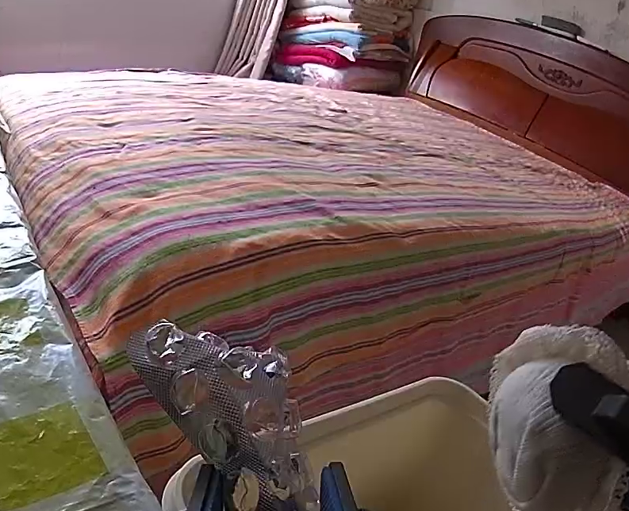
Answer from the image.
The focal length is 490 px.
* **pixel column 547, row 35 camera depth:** 197.5 cm.
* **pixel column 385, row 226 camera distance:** 55.2 cm.
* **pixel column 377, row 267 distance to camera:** 52.1 cm.
